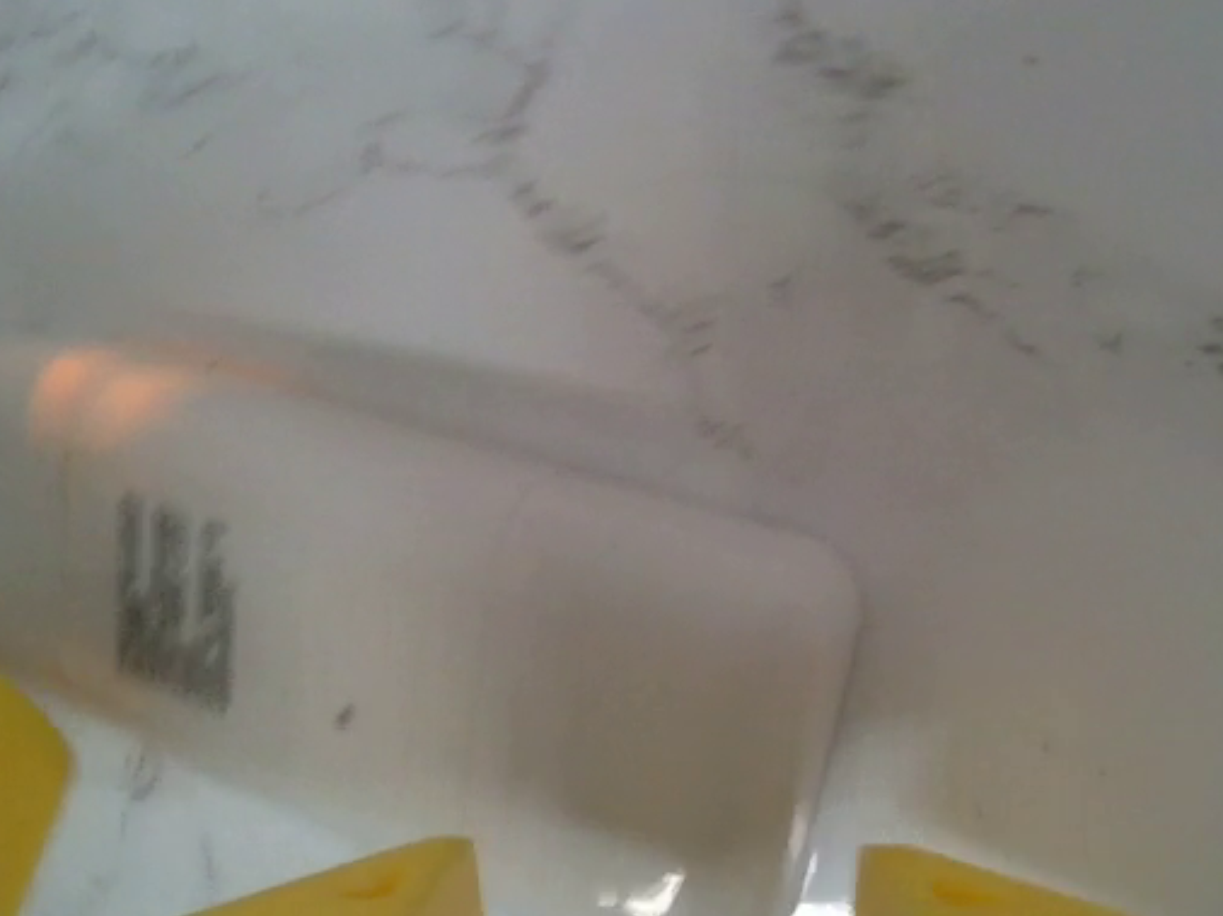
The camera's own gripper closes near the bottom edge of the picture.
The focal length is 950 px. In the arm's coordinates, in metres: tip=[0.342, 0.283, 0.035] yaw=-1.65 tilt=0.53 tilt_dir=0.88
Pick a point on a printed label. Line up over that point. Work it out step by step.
Printed label: at (175, 598)
Going straight down, the gripper lands at: (700, 855)
Gap right in the image ≈ -0.071 m
Gap up in the image ≈ 0.022 m
Image right, in the arm's axes = (cos(yaw), sin(yaw)) = (cos(-1.65), sin(-1.65)) = (-0.079, -0.997)
Image up, in the arm's axes = (-sin(yaw), cos(yaw)) = (0.997, -0.079)
Move = gap right × image right + gap up × image up = -0.071 × (-0.079, -0.997) + 0.022 × (0.997, -0.079) = (0.028, 0.069) m
New position = tip + move = (0.342, 0.283) + (0.028, 0.069) = (0.370, 0.352) m
Distance to move = √(0.028² + 0.069²) = 0.074 m
Lined up already (within 0.02 m)? 0.074 ≥ 0.02, so no
